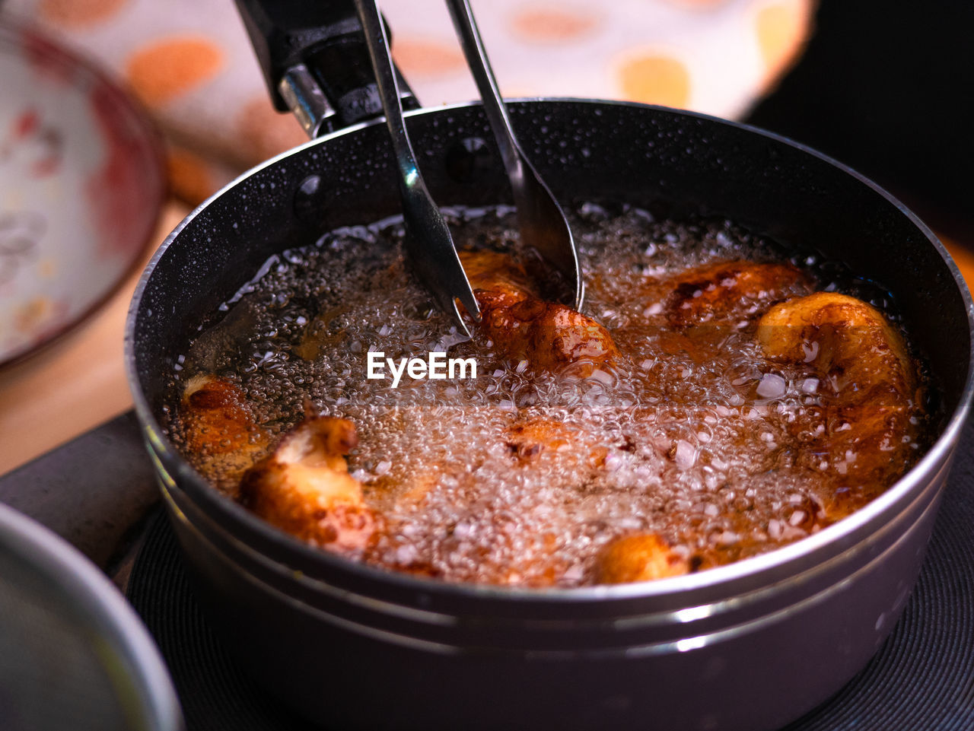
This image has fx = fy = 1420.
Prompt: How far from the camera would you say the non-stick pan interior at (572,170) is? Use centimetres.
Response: 34.1 cm

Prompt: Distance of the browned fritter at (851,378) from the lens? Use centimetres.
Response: 27.7 cm

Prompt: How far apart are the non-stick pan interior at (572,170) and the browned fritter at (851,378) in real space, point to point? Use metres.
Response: 0.095 m

